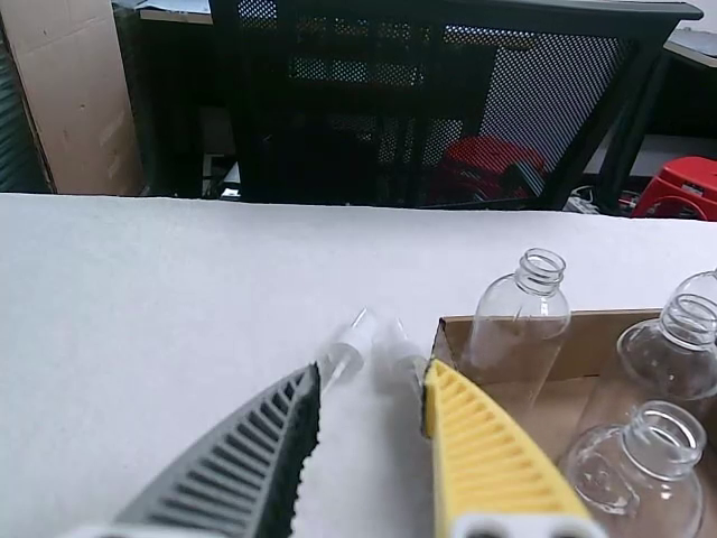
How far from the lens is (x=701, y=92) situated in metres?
1.944

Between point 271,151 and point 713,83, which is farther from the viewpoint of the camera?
point 713,83

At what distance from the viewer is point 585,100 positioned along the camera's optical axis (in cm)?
64.8

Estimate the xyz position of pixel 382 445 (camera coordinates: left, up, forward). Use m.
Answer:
(-0.013, -0.101, 0.293)

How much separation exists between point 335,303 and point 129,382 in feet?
0.509

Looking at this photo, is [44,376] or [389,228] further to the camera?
[389,228]

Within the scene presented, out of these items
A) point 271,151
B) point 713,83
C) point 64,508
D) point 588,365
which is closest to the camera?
point 64,508

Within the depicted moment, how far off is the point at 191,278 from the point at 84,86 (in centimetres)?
96.6

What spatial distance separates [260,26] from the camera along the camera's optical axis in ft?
1.848

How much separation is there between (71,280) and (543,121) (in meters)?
0.577

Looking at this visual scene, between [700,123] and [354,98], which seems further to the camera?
[700,123]

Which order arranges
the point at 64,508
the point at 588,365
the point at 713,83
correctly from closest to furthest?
the point at 64,508, the point at 588,365, the point at 713,83

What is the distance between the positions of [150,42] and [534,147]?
126.8 centimetres

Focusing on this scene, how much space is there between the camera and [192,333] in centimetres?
36.4

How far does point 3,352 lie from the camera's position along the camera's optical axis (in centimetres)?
33.6

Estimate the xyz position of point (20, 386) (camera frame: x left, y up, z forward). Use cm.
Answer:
(21.1, -7.2, 31.5)

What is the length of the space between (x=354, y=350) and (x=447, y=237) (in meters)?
0.179

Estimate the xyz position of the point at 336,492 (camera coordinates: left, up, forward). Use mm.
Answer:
(12, -118, 270)

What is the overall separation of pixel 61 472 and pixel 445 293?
28.6 cm

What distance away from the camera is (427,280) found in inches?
16.79

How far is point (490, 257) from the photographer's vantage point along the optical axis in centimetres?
46.1

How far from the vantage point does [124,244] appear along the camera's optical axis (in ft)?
1.479

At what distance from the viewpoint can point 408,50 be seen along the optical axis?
589 millimetres
